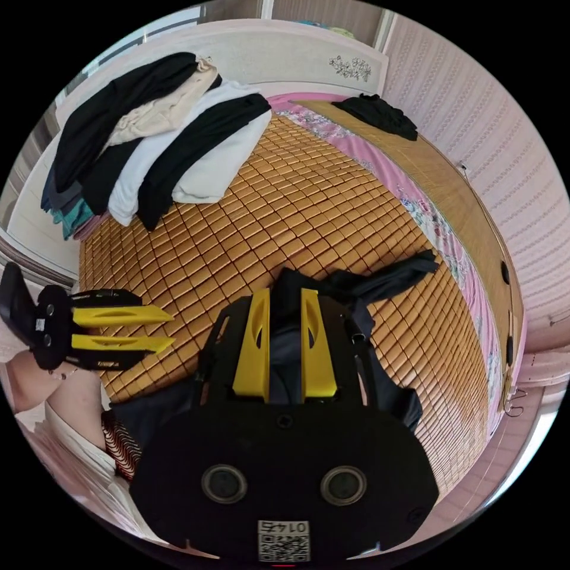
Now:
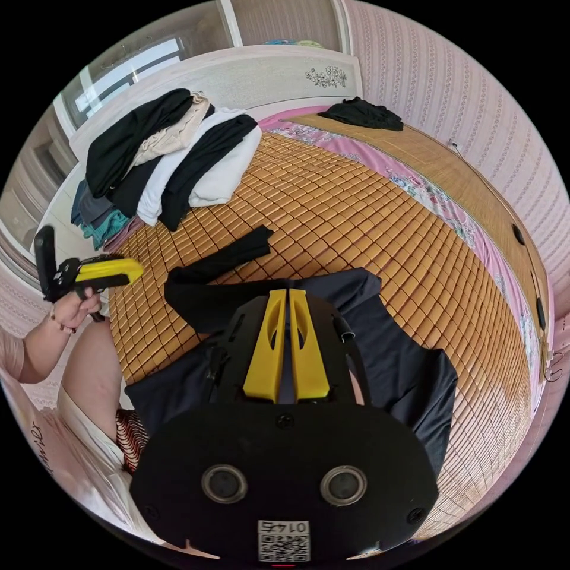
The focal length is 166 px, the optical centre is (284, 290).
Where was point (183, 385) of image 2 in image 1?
[174, 412]
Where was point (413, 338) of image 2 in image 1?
[392, 378]
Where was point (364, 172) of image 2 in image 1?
[376, 188]
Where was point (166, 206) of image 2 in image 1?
[144, 201]
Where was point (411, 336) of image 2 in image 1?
[391, 376]
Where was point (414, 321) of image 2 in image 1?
[396, 363]
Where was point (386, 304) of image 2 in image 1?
[376, 347]
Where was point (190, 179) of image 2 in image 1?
[176, 168]
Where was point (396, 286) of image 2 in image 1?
[388, 329]
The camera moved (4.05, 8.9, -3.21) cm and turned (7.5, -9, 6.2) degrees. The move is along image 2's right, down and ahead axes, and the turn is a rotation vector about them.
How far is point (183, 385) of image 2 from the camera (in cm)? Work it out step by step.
In image 1: (174, 412)
Lens distortion: too large to triangulate
Estimated depth ≈ 22.7 cm
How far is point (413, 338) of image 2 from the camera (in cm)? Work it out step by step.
In image 1: (392, 378)
Lens distortion: too large to triangulate
Estimated depth ≈ 22.6 cm
